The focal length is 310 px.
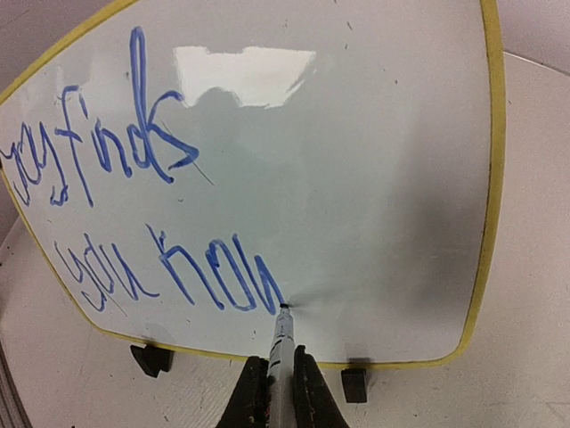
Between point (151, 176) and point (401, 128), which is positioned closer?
point (401, 128)

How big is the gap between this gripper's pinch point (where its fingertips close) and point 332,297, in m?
0.054

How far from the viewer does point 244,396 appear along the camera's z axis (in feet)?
0.227

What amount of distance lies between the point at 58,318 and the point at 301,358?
1.147 ft

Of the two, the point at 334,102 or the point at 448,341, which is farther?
the point at 448,341

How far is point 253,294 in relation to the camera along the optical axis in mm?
154

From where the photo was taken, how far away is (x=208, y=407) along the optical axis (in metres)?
0.203

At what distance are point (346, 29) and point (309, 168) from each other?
0.051 meters

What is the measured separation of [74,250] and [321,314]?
6.75 inches

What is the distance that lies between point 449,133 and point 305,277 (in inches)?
3.43

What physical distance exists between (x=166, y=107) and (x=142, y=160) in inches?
1.18

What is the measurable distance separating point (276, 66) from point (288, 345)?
0.093m

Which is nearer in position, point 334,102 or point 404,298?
point 334,102

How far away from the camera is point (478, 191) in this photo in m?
0.098

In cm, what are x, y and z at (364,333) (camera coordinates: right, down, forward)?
(4.5, 6.1, 14.9)

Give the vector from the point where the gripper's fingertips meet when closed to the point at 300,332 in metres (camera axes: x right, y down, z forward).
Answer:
(0.010, 0.012, 0.066)

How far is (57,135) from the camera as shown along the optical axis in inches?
5.33

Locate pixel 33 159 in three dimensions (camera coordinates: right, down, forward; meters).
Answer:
(-0.156, -0.036, 0.151)

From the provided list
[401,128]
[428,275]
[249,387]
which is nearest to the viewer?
[249,387]

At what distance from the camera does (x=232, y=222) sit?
0.437 ft

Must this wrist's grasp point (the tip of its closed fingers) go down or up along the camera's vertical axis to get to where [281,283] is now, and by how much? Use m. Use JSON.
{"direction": "up", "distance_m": 0.019}

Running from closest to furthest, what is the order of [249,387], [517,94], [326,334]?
[249,387]
[326,334]
[517,94]

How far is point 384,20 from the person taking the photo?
7.8 centimetres

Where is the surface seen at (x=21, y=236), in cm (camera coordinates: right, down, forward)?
(-44.7, 3.7, 40.6)

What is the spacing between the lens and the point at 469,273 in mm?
115

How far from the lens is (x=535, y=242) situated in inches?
7.18

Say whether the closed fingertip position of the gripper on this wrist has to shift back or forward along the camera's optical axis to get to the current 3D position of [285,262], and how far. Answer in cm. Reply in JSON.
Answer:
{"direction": "forward", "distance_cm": 4.3}
